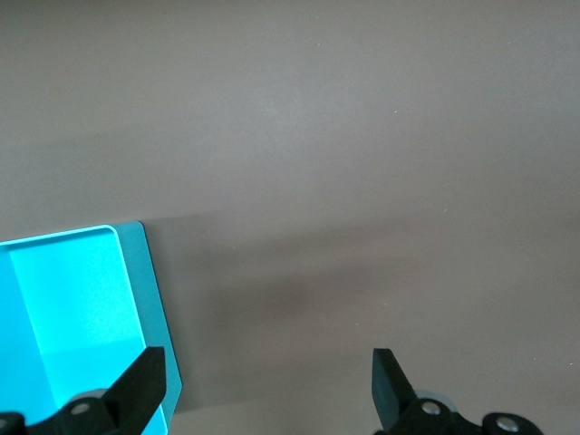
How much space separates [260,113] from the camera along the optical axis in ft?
1.75

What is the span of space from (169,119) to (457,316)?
565 millimetres

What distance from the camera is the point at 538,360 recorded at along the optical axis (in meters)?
0.60

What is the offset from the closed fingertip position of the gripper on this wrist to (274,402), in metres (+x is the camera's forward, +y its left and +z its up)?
(0.449, 0.022, -0.256)

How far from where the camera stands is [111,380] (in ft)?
1.97

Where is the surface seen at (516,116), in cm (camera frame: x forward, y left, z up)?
(53.7, -34.5, 16.2)

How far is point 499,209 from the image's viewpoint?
1.838 feet

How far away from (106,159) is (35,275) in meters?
0.23

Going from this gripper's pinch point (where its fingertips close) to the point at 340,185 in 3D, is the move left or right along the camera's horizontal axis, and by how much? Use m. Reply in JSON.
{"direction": "right", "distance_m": 0.085}

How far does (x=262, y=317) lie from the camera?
0.59m

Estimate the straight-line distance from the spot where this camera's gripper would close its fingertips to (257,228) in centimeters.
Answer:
40.3

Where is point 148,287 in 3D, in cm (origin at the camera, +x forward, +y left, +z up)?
(53.3, 22.0, -10.1)

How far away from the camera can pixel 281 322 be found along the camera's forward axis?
1.929 ft

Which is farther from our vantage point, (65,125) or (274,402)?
(274,402)

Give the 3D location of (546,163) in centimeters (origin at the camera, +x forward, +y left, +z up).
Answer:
(54.9, -40.1, 9.1)

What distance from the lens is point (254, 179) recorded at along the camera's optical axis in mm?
549

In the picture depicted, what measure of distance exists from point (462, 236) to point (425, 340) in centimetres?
18.8

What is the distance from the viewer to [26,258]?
56.4 cm

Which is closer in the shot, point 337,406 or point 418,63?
point 418,63

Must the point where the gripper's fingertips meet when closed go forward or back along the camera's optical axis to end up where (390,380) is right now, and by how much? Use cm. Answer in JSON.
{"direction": "back", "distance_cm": 4.3}

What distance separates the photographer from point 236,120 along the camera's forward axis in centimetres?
53.4

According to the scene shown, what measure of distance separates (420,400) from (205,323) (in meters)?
0.53

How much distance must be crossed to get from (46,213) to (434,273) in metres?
0.63

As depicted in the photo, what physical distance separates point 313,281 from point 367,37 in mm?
383
